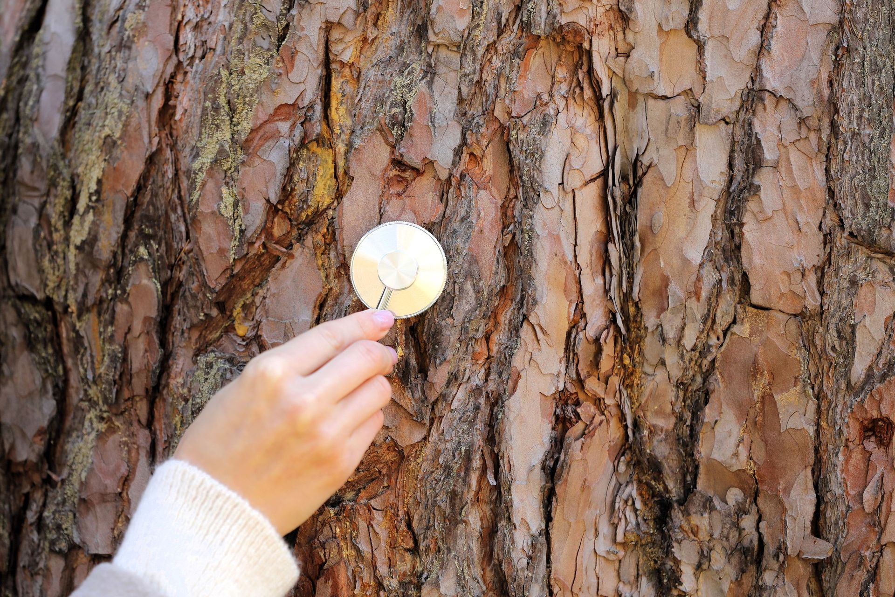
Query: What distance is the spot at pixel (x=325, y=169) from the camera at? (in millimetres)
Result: Around 377 mm
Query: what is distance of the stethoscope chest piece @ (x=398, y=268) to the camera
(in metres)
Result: Around 0.365 m
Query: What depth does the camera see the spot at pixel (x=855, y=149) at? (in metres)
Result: Around 0.373 m
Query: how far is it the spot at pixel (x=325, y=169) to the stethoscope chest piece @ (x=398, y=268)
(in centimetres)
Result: Around 6.0 cm
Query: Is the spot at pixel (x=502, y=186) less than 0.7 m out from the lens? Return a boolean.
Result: True
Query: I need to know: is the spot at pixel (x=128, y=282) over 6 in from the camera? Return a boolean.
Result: True
